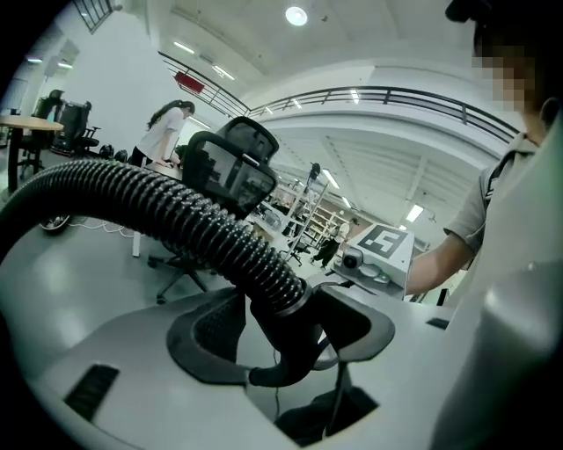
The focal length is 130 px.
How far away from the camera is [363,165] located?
2787mm

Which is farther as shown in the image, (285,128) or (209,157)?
(285,128)

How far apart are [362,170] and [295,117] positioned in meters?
2.102

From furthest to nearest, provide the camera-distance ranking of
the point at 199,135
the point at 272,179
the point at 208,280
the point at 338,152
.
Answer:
the point at 338,152 > the point at 208,280 > the point at 272,179 > the point at 199,135

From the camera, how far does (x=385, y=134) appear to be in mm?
1282

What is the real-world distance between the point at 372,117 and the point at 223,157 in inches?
85.40

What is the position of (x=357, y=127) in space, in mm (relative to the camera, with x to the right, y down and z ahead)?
(1112, -1395, 1535)

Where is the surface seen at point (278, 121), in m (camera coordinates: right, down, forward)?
(-0.073, -2.494, 2.826)

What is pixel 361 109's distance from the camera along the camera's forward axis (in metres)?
1.405

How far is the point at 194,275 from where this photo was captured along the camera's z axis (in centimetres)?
91.5

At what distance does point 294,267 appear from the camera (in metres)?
3.054

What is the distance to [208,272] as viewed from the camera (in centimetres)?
119.3

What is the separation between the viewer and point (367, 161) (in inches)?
100.05

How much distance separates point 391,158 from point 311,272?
3.121m

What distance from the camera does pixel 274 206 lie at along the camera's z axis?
2570mm

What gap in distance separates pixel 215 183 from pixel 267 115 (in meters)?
3.714

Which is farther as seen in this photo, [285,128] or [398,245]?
[285,128]
